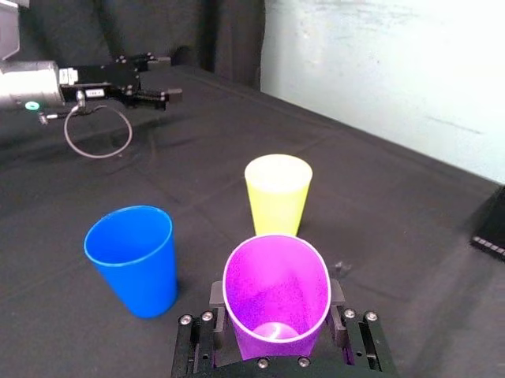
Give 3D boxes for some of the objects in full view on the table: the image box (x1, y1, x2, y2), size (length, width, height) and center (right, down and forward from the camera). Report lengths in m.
blue cup: [84, 206, 178, 318]; [0.063, 0.062, 0.082]; [-0.093, 0.066, 0.258] m

